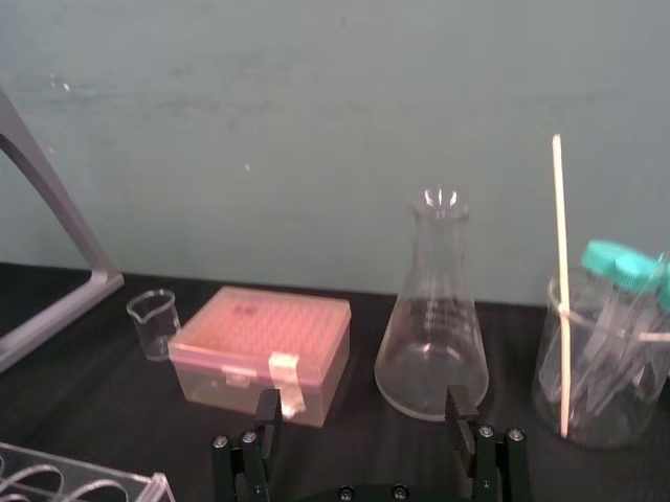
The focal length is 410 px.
> Which one is farther, camera-wise: the pink box or the surface at column 29, row 240? Not visible? Then just say skip.
the surface at column 29, row 240
> Tell me how far into the scene the thin wooden stick seen at column 562, row 283 sits, measured from the camera. Not visible? Then just say skip.
25.9 centimeters
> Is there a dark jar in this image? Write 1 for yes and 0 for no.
0
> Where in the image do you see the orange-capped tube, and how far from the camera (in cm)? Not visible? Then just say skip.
skip
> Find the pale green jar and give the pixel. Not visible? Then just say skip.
skip
